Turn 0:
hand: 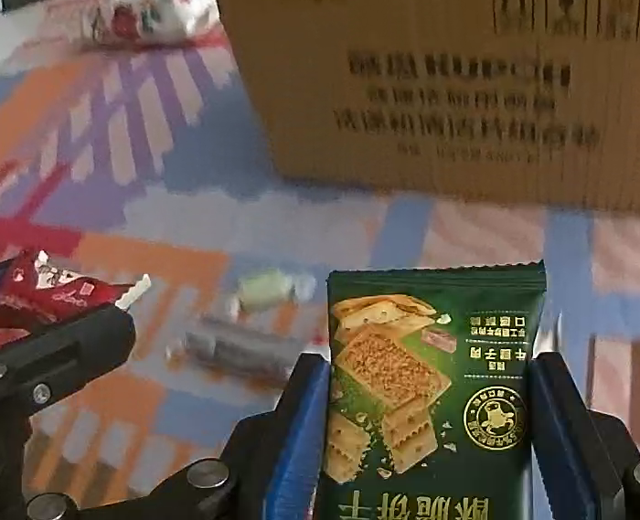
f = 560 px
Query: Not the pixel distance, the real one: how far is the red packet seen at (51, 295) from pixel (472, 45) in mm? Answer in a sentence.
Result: I get 188 mm.
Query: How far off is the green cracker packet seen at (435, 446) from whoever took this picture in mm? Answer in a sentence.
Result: Its depth is about 107 mm.
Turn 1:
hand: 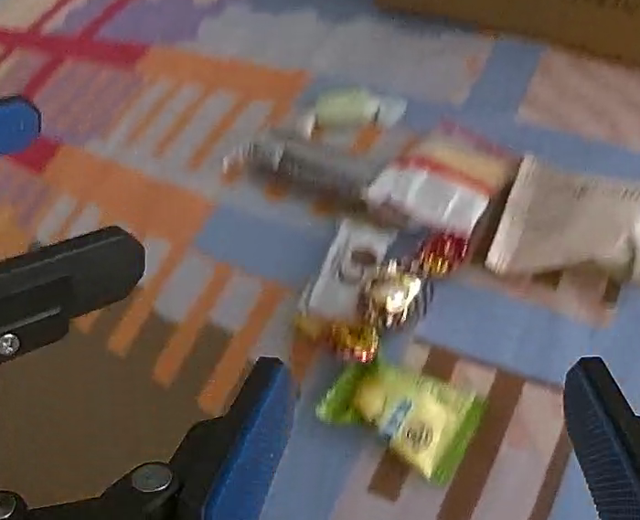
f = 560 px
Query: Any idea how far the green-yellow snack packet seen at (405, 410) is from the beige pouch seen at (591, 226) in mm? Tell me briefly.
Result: 83 mm
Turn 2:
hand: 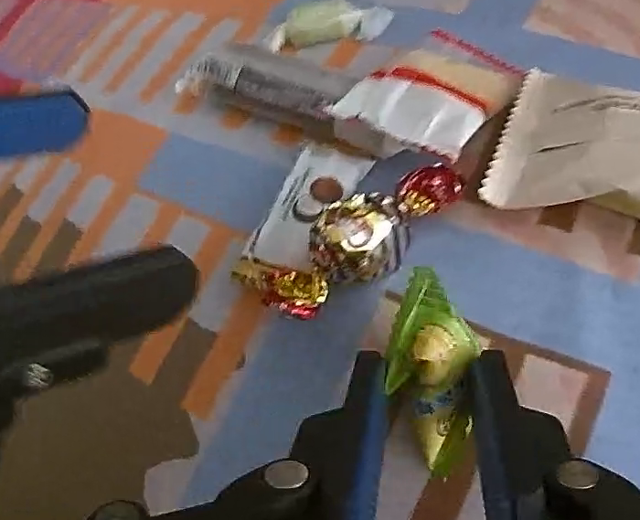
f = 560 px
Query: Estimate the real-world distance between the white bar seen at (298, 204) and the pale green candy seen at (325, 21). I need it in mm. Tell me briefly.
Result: About 85 mm apart.
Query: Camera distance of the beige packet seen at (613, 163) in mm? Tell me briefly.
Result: About 121 mm.
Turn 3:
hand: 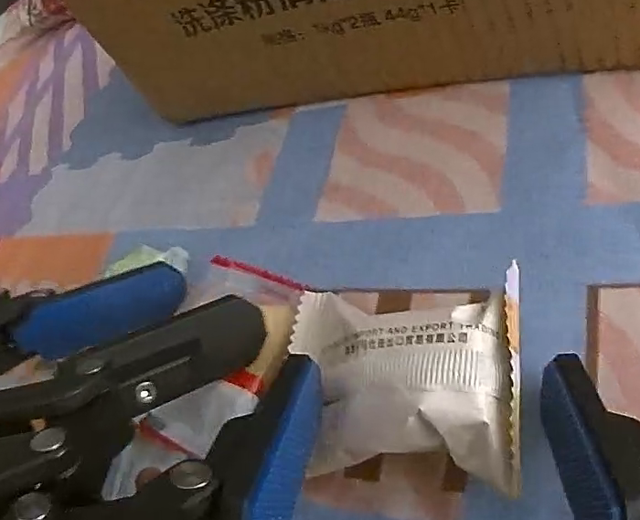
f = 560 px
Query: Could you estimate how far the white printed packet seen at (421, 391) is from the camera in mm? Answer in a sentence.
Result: The camera is 107 mm from the white printed packet seen at (421, 391).
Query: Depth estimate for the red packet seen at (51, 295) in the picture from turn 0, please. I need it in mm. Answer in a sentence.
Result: I'd say 152 mm.
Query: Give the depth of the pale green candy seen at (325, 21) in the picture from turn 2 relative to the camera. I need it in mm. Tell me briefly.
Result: Depth: 198 mm.
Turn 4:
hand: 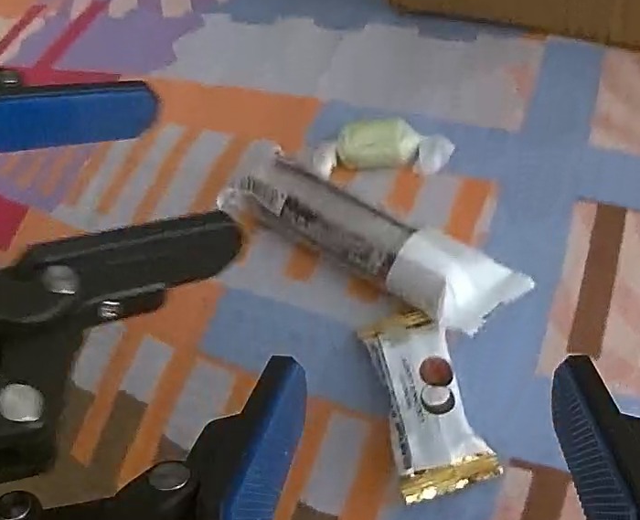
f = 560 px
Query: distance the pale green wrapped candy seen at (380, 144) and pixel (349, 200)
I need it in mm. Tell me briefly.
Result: Roughly 28 mm in a straight line.
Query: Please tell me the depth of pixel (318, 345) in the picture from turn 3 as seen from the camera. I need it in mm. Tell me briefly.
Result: About 144 mm.
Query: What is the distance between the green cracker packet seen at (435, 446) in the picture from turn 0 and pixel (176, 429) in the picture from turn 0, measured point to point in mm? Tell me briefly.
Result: Somewhere around 180 mm.
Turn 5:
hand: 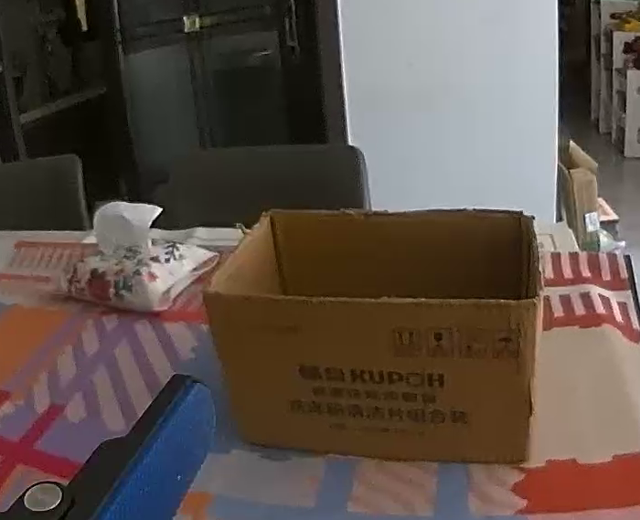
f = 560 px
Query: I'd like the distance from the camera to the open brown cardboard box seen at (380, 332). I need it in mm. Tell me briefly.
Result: 362 mm from the camera.
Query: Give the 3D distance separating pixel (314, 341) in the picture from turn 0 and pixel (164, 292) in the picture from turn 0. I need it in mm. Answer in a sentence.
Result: It comes to 102 mm.
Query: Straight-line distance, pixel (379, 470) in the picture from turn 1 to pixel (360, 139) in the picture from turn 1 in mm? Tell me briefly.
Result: Estimated: 141 mm.
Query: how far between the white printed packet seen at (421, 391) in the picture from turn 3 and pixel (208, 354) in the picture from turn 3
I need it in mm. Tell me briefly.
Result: Estimated: 54 mm.
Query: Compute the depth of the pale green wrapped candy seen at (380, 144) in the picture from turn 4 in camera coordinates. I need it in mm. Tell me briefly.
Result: Roughly 193 mm from the viewpoint.
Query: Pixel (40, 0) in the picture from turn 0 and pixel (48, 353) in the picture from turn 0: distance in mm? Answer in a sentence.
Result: They're about 1140 mm apart.
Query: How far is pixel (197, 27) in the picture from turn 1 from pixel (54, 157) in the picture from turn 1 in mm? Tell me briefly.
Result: Around 121 mm.
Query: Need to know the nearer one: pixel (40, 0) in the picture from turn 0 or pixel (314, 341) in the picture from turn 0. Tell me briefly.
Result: Pixel (314, 341) in the picture from turn 0.
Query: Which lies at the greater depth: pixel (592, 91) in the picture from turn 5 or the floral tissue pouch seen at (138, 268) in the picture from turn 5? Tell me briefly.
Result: Farther: pixel (592, 91) in the picture from turn 5
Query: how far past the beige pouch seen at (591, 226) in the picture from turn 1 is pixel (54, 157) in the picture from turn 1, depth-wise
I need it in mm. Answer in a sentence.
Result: That's about 133 mm.
